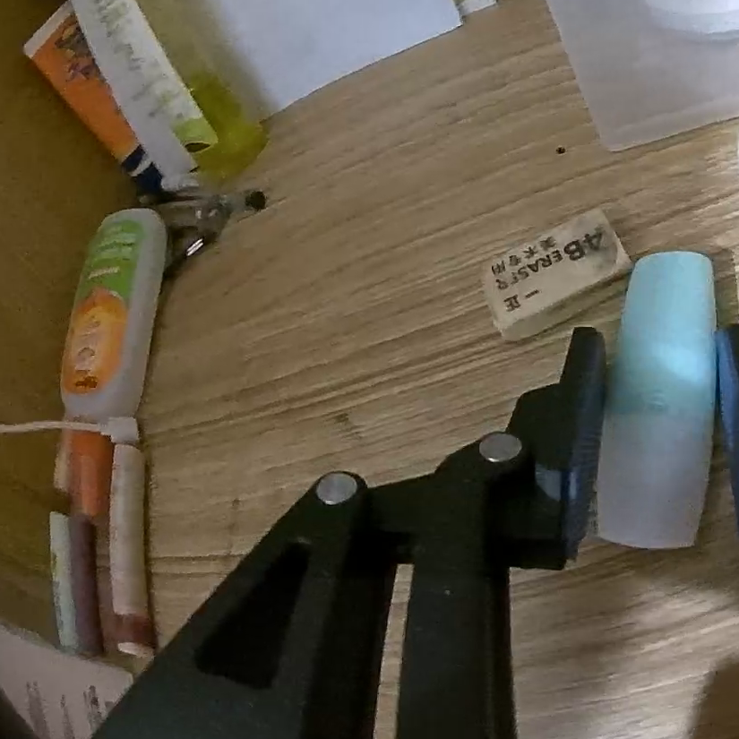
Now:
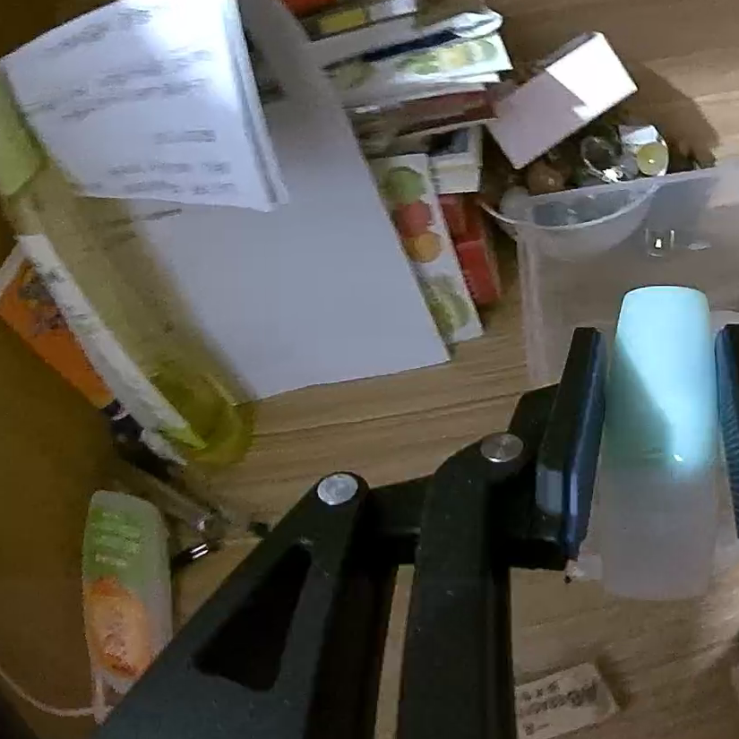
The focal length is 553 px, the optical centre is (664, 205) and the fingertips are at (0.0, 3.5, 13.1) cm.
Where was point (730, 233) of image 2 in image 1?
out of view
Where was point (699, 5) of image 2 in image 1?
out of view
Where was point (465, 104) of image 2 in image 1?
out of view
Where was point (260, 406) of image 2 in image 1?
[280, 115]
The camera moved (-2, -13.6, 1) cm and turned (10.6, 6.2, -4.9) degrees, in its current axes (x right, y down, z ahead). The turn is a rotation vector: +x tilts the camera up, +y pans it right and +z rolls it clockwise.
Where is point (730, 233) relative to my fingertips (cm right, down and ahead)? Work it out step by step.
Same point in image 1: out of view, so can't triangulate
Estimated depth ~ 28.4 cm
Right of the camera = (x - centre x) * depth / focal length = (730 - 664) * 28.4 / 553 = 3.4 cm
Down from the camera = (y - centre y) * depth / focal length = (233 - 205) * 28.4 / 553 = 1.4 cm
Offset = (right, down, depth) - fingertips = (3.4, 1.4, 28.4) - (0.0, 3.5, 13.1) = (3.4, -2.1, 15.3) cm
If I closed now, would that point be between the fingertips? no
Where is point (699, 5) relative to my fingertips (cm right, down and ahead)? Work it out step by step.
Same point in image 1: out of view, so can't triangulate
Estimated depth ~ 32.6 cm
Right of the camera ~ 2.2 cm
Down from the camera ~ -12.3 cm
Offset = (right, down, depth) - fingertips = (2.2, -12.3, 32.6) - (0.0, 3.5, 13.1) = (2.2, -15.8, 19.5) cm
If I closed now, would that point be between the fingertips? no
